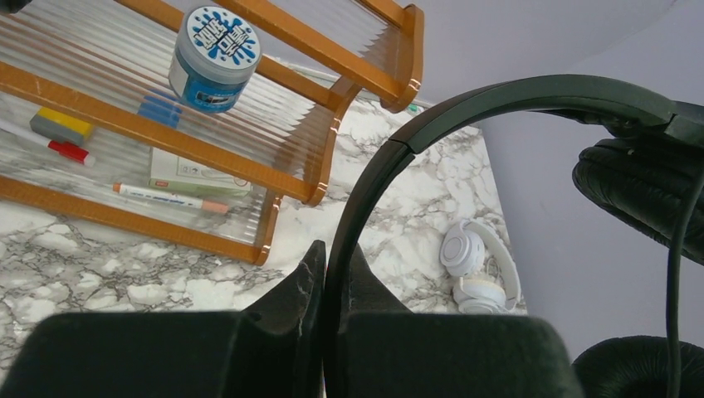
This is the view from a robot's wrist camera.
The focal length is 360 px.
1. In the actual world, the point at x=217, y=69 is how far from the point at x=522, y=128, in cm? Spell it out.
seventy-seven centimetres
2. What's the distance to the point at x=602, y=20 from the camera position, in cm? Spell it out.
sixty-two centimetres
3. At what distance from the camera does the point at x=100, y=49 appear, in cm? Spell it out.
thirty-eight centimetres
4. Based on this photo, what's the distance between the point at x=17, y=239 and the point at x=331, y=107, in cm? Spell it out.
thirty-four centimetres
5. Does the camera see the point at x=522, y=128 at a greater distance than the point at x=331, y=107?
yes
